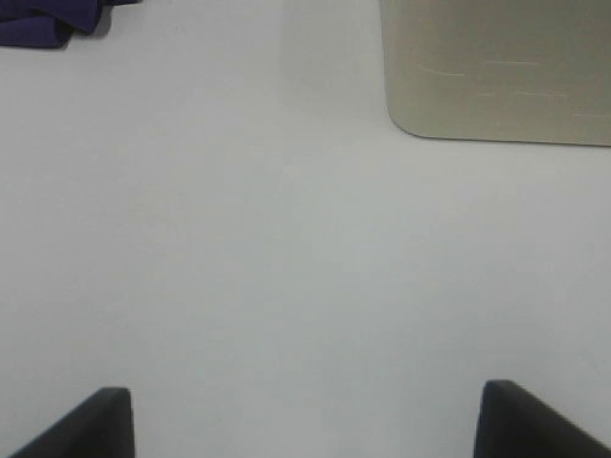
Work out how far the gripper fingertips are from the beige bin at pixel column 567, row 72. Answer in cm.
about 38.4 centimetres
